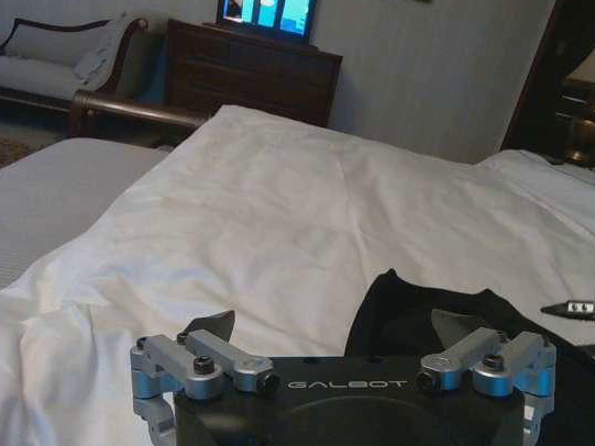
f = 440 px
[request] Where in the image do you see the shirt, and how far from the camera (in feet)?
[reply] (397, 319), 1.6 feet
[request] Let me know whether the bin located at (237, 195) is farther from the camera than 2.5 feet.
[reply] not in the image
